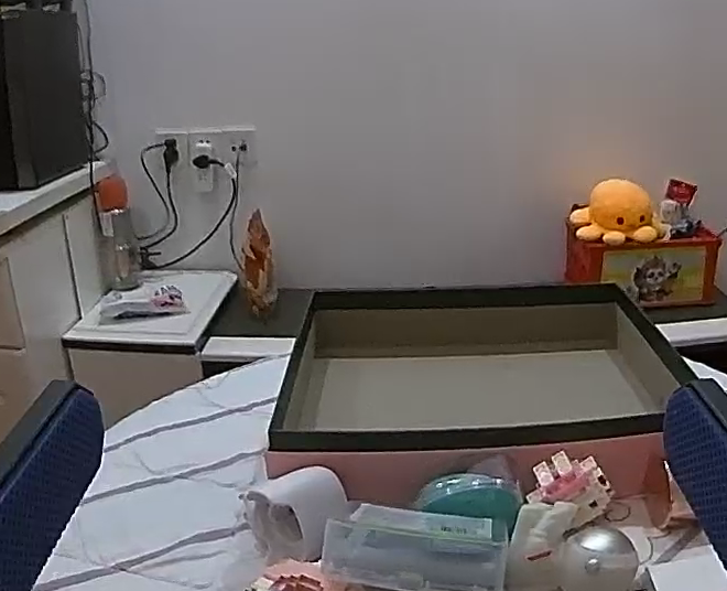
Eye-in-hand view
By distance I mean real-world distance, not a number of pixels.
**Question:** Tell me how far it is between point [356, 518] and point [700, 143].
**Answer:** Close to 1505 mm.

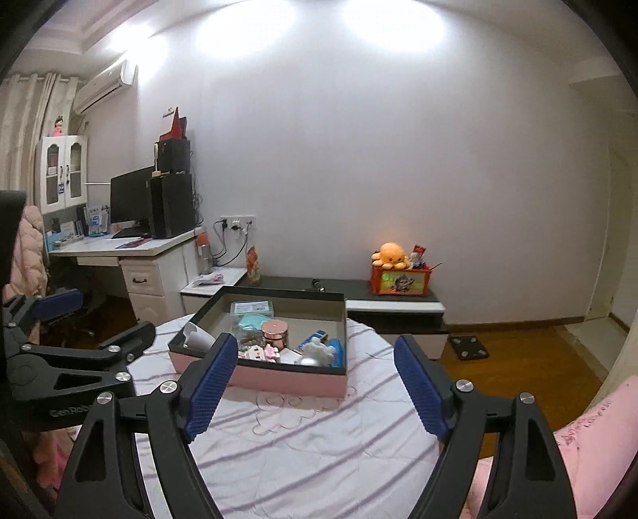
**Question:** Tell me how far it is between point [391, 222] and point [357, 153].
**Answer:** Close to 453 mm.

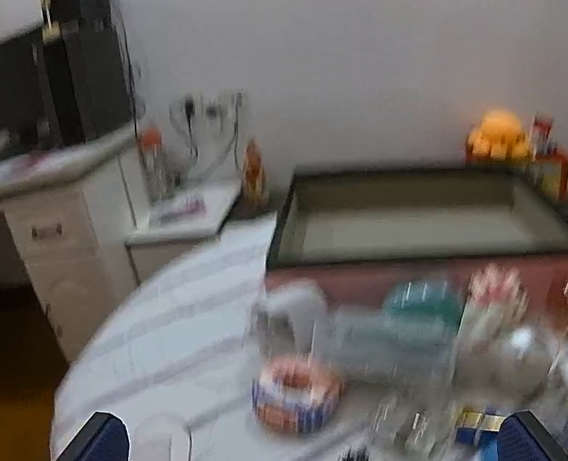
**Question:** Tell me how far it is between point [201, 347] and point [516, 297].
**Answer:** Close to 245 mm.

